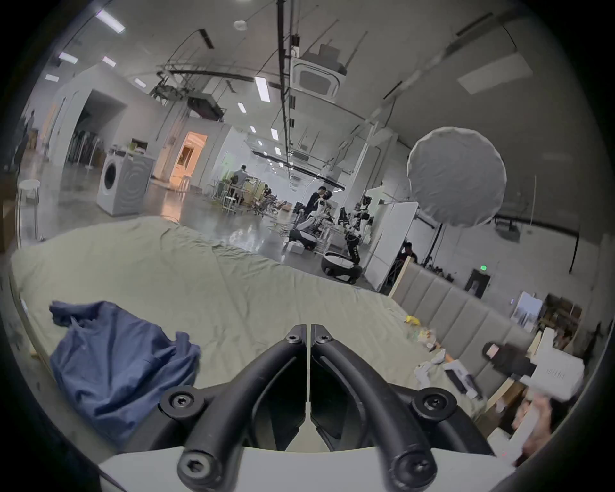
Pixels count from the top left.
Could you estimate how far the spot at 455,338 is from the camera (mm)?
That's 702 mm.

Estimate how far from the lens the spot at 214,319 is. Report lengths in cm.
Approximately 46 cm.

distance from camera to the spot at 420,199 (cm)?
Roughly 133 cm.

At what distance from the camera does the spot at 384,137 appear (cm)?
409 cm.

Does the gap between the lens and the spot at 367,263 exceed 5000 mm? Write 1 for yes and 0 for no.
0

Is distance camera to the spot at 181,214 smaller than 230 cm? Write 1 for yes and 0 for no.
0

